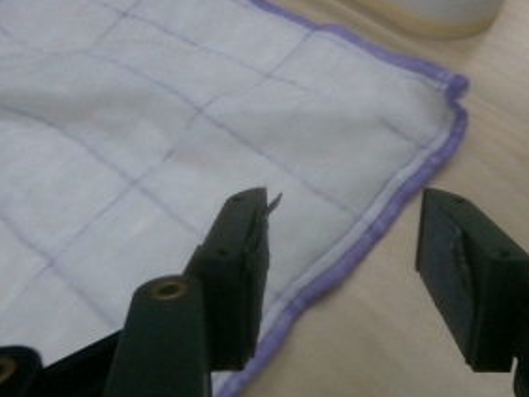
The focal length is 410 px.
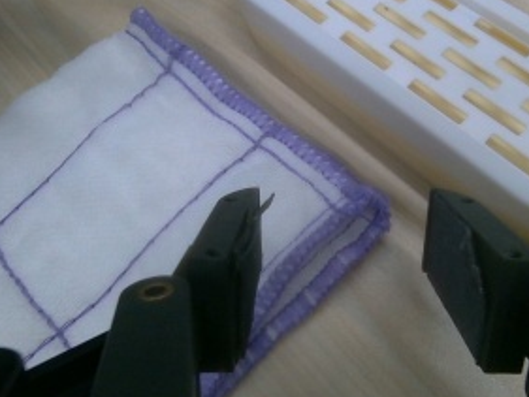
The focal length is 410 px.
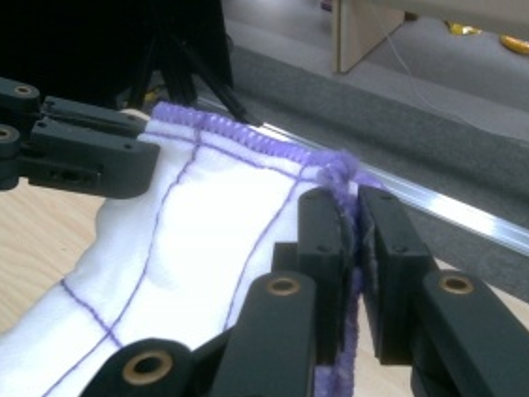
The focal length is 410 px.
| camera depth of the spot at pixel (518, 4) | 113 centimetres. |
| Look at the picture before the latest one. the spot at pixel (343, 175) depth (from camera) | 13 centimetres. |
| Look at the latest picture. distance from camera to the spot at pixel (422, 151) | 135 centimetres. |
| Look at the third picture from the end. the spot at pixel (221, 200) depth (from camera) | 18 centimetres. |
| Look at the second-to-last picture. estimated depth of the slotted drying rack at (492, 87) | 13 centimetres. |
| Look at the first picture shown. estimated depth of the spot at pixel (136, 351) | 6 centimetres. |
